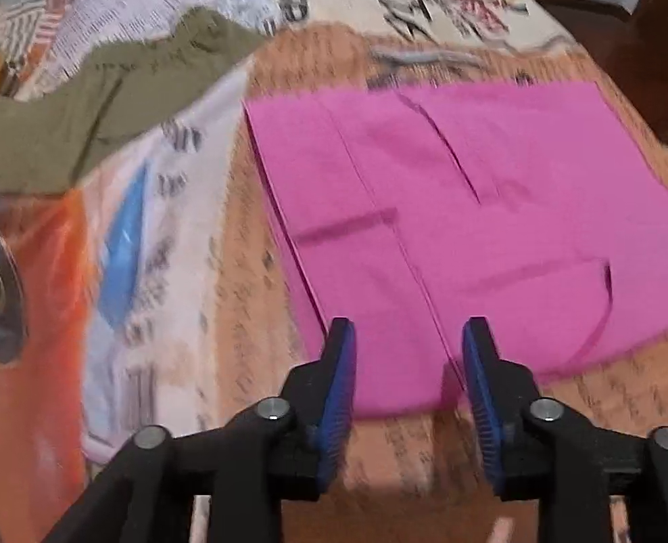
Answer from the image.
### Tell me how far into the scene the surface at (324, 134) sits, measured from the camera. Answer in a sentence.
The camera is separated from the surface at (324, 134) by 21.2 centimeters.

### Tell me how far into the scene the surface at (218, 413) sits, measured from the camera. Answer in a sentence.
The camera is separated from the surface at (218, 413) by 15.6 centimeters.

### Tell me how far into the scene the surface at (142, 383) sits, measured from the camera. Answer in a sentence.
The camera is separated from the surface at (142, 383) by 17.3 centimeters.

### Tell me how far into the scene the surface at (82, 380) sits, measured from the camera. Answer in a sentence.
The camera is separated from the surface at (82, 380) by 20.8 centimeters.

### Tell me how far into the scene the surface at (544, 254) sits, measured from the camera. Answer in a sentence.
The camera is separated from the surface at (544, 254) by 18.4 centimeters.

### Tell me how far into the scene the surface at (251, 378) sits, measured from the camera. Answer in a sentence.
The camera is separated from the surface at (251, 378) by 16.4 centimeters.

